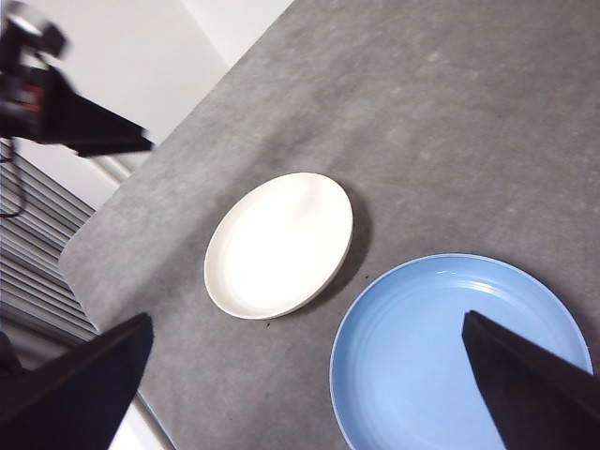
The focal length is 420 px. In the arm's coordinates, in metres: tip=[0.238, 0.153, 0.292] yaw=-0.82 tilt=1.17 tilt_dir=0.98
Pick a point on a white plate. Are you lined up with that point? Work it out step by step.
White plate: pixel (278, 243)
Where the gripper would land if lowered straight down: below the image
Offset right in the image ≈ -0.166 m
Offset up in the image ≈ 0.272 m
Image right, in the arm's axes = (cos(yaw), sin(yaw)) = (cos(-0.82), sin(-0.82)) = (0.682, -0.731)
Image up, in the arm's axes = (-sin(yaw), cos(yaw)) = (0.731, 0.682)
Move = offset right × image right + offset up × image up = -0.166 × (0.682, -0.731) + 0.272 × (0.731, 0.682) = (0.086, 0.307) m
New position = tip + move = (0.238, 0.153) + (0.086, 0.307) = (0.324, 0.460) m
Distance to move = √(0.086² + 0.307²) = 0.319 m
Lined up (within 0.02 m)? 0.319 ≥ 0.02, so no
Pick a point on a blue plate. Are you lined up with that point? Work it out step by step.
Blue plate: pixel (451, 347)
Where the gripper would land if lowered straight down: below the image
Offset right in the image ≈ 0.003 m
Offset up in the image ≈ 0.104 m
Image right, in the arm's axes = (cos(yaw), sin(yaw)) = (cos(-0.82), sin(-0.82)) = (0.682, -0.731)
Image up, in the arm's axes = (-sin(yaw), cos(yaw)) = (0.731, 0.682)
Move = offset right × image right + offset up × image up = 0.003 × (0.682, -0.731) + 0.104 × (0.731, 0.682) = (0.078, 0.069) m
New position = tip + move = (0.238, 0.153) + (0.078, 0.069) = (0.316, 0.222) m
Distance to move = √(0.078² + 0.069²) = 0.104 m
Lined up (within 0.02 m)? 0.104 ≥ 0.02, so no
